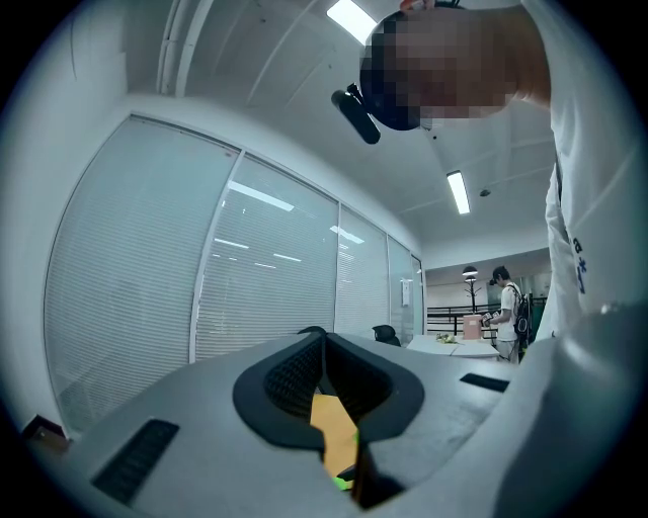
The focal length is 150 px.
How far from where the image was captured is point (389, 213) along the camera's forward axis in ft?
8.431

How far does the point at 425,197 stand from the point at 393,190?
2.579ft

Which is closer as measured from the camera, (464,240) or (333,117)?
(333,117)

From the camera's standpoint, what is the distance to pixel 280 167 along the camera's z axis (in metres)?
1.213

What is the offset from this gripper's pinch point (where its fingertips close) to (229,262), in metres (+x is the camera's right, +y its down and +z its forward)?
(-0.614, -0.037, 0.780)

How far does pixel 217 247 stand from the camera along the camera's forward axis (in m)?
0.851

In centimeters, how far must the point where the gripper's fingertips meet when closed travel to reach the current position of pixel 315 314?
120.6

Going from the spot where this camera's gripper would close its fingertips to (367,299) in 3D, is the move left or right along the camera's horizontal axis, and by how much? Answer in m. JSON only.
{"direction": "right", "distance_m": 0.498}

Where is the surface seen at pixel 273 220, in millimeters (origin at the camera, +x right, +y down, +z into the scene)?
(-387, -310, 1132)

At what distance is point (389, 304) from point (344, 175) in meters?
1.903

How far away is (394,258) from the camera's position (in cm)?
239.6

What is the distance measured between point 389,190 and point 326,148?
1.612 m

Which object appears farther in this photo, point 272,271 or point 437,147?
point 437,147

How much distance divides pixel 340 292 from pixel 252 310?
2.714 feet

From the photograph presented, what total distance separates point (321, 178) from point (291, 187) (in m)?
0.471

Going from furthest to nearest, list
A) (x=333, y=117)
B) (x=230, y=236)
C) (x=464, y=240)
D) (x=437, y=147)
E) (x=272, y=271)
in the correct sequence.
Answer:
(x=464, y=240)
(x=437, y=147)
(x=333, y=117)
(x=272, y=271)
(x=230, y=236)

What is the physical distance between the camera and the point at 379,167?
234.1cm

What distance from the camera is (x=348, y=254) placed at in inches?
64.37

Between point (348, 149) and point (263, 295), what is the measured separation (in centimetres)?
239.1

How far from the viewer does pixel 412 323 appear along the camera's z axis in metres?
2.606

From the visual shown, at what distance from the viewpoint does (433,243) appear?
3.497 meters

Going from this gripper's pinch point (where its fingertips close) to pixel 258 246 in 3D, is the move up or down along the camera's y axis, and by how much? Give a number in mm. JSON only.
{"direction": "up", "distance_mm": 150}

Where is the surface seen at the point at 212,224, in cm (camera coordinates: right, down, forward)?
(-71.2, -22.9, 83.6)

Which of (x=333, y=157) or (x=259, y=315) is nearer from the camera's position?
(x=259, y=315)

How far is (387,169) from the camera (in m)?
2.358

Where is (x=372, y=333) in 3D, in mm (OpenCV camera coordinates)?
(584, 892, 1702)

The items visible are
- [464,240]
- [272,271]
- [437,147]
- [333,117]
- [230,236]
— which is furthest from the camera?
[464,240]
